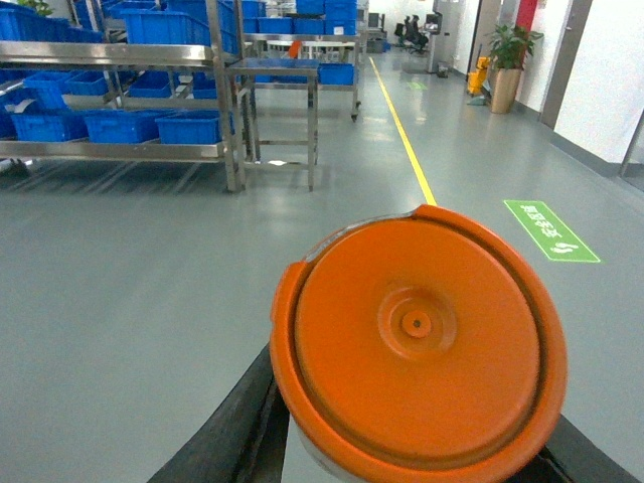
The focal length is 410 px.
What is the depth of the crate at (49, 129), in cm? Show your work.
True span ~ 15.5 cm
Edge pixels: (48, 113), (50, 140)
Span in the image = sqrt((50 - 48)**2 + (140 - 113)**2) = 27 px
Distance = focal length * true span / span in the image = 410 * 15.5 / 27 = 235.4 cm
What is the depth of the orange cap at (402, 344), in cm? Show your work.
True span ~ 4.9 cm
Edge pixels: (271, 344), (564, 344)
Span in the image = 564 - 271 = 293 px
Distance = focal length * true span / span in the image = 410 * 4.9 / 293 = 6.9 cm
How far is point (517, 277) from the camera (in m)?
0.068
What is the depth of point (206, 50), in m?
2.082
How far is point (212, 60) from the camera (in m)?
2.186
